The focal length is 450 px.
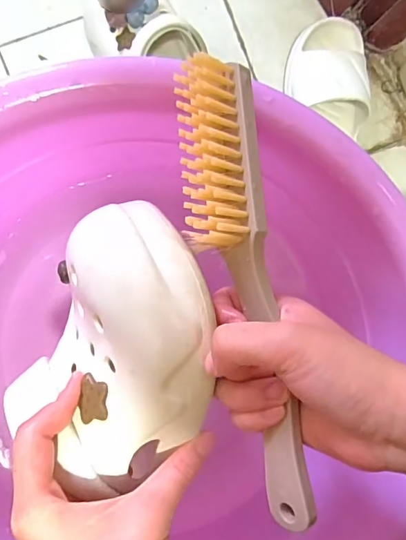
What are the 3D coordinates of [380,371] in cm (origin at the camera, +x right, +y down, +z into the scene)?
(7.9, 4.5, 19.8)

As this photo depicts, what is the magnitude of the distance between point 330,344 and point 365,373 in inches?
0.75

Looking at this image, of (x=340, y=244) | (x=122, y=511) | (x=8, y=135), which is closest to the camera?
(x=122, y=511)

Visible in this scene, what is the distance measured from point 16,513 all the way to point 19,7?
59.1 cm

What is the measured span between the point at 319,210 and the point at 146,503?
224mm

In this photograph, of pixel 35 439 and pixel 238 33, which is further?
pixel 238 33

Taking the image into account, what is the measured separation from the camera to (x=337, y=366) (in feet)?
0.638

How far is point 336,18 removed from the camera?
0.587 metres

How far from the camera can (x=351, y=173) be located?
0.281 metres

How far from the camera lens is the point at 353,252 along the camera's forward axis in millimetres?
332

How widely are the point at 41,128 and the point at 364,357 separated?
0.229 m

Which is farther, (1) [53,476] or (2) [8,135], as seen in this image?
(2) [8,135]

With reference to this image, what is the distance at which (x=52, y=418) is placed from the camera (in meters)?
0.235

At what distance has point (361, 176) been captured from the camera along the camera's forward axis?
282 mm

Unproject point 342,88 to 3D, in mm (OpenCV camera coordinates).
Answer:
(177, -230, 560)

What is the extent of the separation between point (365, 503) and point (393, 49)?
56.5cm

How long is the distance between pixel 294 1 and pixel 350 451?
60.4cm

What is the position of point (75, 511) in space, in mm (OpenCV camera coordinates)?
(-62, 119, 222)

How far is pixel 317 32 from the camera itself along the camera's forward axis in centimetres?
58.3

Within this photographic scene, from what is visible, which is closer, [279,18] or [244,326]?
[244,326]

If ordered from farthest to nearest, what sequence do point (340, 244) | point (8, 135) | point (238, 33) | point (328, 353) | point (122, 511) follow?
1. point (238, 33)
2. point (340, 244)
3. point (8, 135)
4. point (122, 511)
5. point (328, 353)

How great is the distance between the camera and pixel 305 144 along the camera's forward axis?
0.275 meters

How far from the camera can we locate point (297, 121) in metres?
0.270
